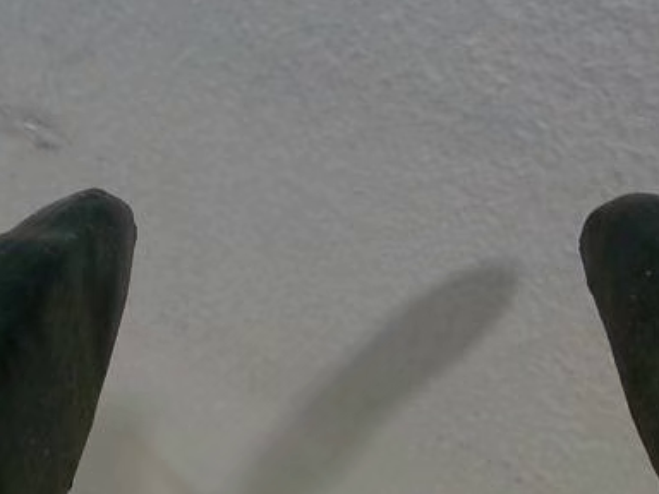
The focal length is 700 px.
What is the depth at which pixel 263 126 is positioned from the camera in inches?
5.77

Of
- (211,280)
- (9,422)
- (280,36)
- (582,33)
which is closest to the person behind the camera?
(9,422)

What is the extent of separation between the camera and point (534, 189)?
0.420ft

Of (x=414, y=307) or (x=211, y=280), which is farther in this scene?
(x=211, y=280)

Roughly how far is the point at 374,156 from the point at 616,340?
0.192 feet

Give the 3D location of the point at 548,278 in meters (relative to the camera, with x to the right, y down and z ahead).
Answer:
(0.043, 0.006, 0.141)

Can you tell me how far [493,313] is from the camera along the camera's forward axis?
15.4cm

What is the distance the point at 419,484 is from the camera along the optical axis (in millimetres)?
218

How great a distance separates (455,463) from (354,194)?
9.3 cm

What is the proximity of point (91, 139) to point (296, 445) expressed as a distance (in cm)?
12.2

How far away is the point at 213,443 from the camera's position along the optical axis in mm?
265

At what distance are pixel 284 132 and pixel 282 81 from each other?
0.013 metres

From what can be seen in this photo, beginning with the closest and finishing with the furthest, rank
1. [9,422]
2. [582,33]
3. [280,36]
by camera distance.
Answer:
[9,422] → [582,33] → [280,36]

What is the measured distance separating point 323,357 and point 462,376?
0.041 m

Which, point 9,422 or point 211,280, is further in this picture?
point 211,280

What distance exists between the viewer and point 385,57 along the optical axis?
123 mm

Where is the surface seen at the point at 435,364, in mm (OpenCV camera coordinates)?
(26, 28, 176)

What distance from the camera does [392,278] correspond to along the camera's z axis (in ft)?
0.530

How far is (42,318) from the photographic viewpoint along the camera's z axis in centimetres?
6.9

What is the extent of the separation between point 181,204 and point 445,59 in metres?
0.086

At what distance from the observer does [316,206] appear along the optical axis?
156 millimetres

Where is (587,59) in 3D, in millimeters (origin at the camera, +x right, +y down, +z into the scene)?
(40, -29, 108)

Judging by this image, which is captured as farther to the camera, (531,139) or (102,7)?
(102,7)
